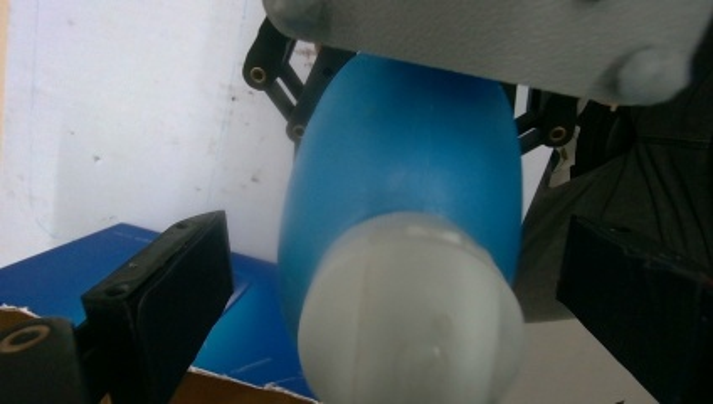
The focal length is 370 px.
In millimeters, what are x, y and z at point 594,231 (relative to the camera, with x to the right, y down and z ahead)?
(64, 8, 97)

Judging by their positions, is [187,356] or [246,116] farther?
[246,116]

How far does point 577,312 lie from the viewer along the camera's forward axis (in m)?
0.105

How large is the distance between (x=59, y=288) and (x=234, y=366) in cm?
13.2

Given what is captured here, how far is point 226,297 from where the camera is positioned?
0.388 feet

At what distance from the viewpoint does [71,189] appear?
357 mm

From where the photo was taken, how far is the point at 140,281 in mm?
77

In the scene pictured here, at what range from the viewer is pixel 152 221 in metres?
0.362

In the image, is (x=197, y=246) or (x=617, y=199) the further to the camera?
(x=617, y=199)

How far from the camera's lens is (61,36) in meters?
0.324

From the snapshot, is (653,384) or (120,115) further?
(120,115)

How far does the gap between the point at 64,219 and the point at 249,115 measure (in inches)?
8.74

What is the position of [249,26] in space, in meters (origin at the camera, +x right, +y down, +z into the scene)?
(-0.092, -0.154, 0.316)

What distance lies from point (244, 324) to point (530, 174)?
28.0cm

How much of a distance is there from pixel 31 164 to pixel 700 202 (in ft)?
2.207

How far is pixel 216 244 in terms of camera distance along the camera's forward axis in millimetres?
110

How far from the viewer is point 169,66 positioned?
1.072 ft
